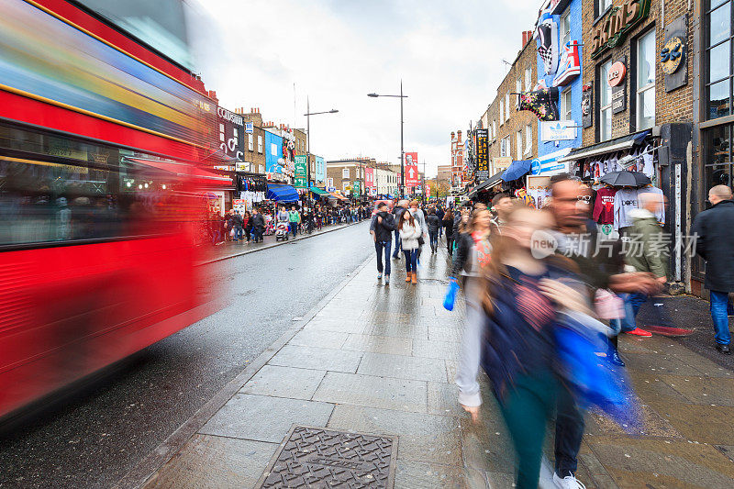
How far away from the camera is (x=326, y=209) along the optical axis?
4522cm

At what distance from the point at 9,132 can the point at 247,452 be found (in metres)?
2.95

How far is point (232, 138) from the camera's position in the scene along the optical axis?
27.1 meters

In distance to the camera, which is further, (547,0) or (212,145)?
(547,0)

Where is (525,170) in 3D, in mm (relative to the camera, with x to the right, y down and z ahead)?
(6628, -3112, 17969)

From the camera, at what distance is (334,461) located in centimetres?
300

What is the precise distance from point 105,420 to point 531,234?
378 centimetres

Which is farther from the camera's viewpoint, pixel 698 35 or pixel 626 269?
pixel 698 35

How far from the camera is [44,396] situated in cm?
356

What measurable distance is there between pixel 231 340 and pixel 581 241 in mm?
4753

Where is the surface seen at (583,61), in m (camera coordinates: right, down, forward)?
(6.71, -5.64, 13.26)

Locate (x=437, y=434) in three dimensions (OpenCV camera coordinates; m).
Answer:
(0.55, 1.49, 3.38)

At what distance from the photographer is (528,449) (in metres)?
2.16

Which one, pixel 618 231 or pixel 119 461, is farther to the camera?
pixel 618 231

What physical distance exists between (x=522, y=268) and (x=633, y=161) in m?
9.43

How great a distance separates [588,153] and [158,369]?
1075cm

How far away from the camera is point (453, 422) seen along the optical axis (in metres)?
3.57

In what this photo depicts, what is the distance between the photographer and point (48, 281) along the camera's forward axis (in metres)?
3.52

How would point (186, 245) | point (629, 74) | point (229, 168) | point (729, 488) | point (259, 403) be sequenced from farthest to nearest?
point (229, 168) → point (629, 74) → point (186, 245) → point (259, 403) → point (729, 488)

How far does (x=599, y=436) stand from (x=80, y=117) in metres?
5.14

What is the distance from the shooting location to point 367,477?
282 cm

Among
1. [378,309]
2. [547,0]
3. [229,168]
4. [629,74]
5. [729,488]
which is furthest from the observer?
[229,168]

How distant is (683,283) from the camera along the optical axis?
8.30 metres
